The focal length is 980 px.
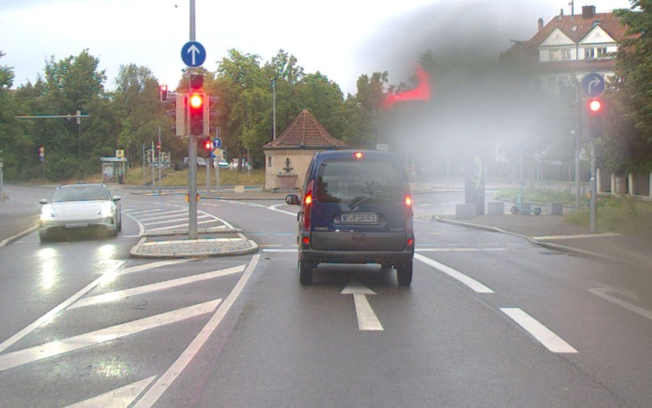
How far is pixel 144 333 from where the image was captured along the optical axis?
386 inches

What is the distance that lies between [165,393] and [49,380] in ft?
3.83

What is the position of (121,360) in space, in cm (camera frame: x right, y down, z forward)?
(-172, 125, 845)

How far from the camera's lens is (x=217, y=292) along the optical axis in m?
13.1

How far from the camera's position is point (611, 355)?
27.9ft

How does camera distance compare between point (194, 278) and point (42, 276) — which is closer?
point (194, 278)

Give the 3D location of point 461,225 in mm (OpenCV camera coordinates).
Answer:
(4138, 620, 29919)

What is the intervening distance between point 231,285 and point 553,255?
7.29 metres

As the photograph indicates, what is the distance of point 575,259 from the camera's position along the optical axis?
18.0 metres

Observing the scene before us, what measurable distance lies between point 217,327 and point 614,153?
48592 millimetres

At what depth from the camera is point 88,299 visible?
508 inches

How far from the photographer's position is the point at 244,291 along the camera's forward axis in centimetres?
1310

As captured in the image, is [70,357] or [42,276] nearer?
[70,357]

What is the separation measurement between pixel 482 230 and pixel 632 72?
564 cm

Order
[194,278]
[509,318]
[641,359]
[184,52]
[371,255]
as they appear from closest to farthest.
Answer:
[641,359], [509,318], [371,255], [194,278], [184,52]

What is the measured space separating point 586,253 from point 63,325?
11435 millimetres

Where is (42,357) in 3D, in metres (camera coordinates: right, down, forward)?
(-2.48, 1.28, 8.80)

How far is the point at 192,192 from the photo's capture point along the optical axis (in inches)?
2908

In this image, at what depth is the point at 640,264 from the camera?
16.4m

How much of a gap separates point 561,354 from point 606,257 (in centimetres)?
995

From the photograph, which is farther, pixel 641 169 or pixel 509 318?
pixel 641 169

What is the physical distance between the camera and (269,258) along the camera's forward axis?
1797cm

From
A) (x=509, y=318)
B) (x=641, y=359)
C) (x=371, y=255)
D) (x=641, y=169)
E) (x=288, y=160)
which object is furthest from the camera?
(x=288, y=160)
